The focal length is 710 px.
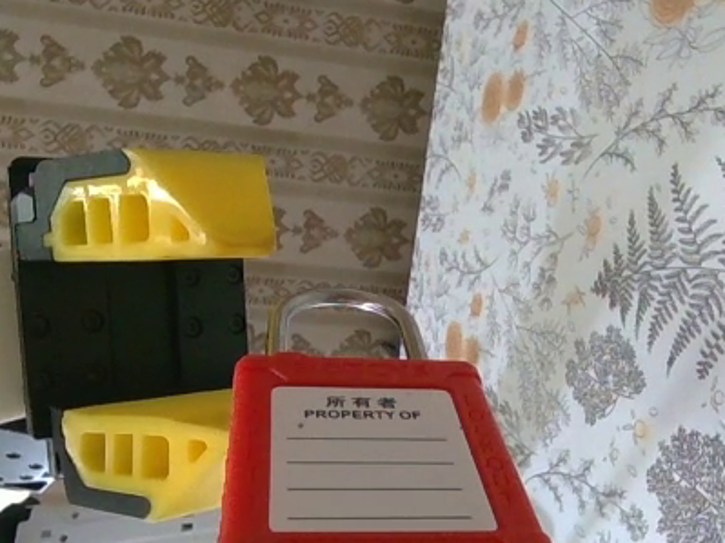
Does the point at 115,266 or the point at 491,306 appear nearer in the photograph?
the point at 115,266

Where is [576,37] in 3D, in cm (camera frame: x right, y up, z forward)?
(13.3, 14.5, 45.2)

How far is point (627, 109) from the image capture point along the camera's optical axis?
1.287 feet

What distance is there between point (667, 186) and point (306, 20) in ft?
1.625

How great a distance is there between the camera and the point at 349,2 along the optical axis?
75.4 cm

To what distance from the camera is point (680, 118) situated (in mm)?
349

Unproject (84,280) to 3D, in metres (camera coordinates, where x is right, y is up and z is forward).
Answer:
(-0.080, -0.003, 0.203)

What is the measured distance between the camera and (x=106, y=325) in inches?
8.13

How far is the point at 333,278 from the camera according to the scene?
2.649 ft

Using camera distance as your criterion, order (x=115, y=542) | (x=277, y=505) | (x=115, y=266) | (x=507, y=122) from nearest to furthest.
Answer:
(x=277, y=505)
(x=115, y=266)
(x=115, y=542)
(x=507, y=122)

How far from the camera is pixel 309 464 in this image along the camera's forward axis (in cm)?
8.8

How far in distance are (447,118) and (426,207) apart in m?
0.090

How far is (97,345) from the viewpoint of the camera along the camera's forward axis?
0.205 metres

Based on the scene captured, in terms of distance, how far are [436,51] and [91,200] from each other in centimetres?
66.4

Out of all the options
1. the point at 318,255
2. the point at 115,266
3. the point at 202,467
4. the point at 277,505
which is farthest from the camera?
the point at 318,255

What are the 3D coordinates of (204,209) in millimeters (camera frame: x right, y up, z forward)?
(-33, 13, 152)

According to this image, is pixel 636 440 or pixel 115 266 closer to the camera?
pixel 115 266

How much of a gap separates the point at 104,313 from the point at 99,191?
4.8 cm

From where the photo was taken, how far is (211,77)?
0.738m

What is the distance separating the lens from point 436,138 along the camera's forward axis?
695mm

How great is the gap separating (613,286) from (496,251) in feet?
0.509

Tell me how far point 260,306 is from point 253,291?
0.018 metres

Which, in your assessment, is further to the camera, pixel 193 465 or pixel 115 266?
pixel 115 266
